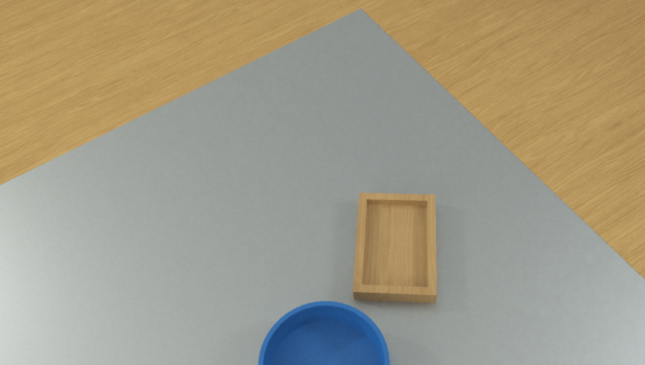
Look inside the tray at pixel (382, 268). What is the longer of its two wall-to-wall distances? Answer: 3 inches
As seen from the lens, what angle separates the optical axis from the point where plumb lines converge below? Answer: 35°
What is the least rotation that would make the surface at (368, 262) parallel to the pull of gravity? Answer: 90°
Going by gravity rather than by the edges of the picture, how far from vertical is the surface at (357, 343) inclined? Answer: 90°
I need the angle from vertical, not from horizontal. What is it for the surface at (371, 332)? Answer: 4°
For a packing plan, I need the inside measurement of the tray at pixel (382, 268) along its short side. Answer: 2 inches
